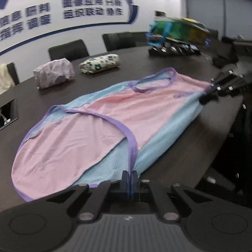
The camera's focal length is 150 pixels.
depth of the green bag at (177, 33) approx. 70.6 centimeters
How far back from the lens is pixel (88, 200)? approx. 7.0 centimeters
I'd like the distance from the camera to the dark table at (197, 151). approx. 20.8 centimeters
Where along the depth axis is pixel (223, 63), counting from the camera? approx. 69.5 centimeters
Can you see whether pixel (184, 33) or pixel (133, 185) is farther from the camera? pixel (184, 33)
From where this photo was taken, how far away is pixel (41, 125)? approx. 29.3 centimeters
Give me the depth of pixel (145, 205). approx. 14.6 centimeters
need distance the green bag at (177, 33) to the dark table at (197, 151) approx. 81.5 centimeters
